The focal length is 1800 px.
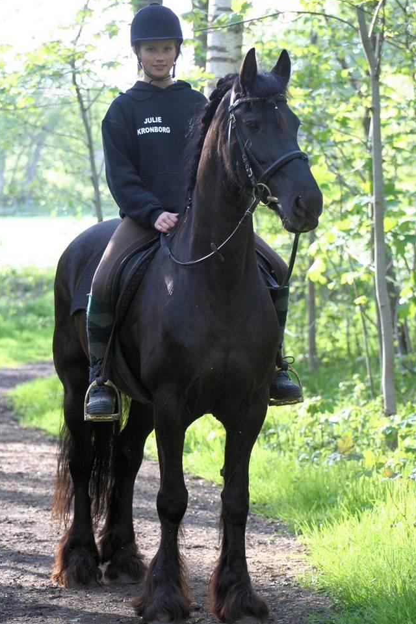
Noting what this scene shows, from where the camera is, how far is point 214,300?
338 inches

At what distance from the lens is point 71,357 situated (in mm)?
11445

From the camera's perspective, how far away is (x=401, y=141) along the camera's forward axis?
1800 centimetres

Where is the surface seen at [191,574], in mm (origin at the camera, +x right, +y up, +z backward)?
(-97, -1543, -10534)

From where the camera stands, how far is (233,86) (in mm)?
8220

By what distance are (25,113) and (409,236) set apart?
13.4 metres

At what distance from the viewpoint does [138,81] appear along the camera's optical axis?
33.0ft

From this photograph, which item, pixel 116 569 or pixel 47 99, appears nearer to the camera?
pixel 116 569

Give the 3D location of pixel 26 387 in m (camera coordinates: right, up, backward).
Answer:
(-2.59, -1.07, -25.73)

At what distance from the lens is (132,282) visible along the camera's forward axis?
9.52 meters

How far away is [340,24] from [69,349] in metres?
12.2

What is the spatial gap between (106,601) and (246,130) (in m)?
3.19

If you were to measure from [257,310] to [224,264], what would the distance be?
12.4 inches

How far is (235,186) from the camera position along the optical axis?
829cm

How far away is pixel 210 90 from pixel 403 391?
5496 millimetres

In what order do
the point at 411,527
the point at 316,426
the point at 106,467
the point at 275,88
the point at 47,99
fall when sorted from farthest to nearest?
1. the point at 47,99
2. the point at 316,426
3. the point at 106,467
4. the point at 411,527
5. the point at 275,88

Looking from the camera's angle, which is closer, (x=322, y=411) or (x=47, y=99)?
(x=322, y=411)

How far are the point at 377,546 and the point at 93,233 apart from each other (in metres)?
3.23

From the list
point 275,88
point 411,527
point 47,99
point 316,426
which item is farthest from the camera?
point 47,99

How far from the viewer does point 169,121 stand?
9.95 m

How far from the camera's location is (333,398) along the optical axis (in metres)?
20.9

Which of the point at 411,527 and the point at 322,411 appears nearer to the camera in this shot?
the point at 411,527

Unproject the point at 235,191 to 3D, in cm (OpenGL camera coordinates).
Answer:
(13, 56, -833)
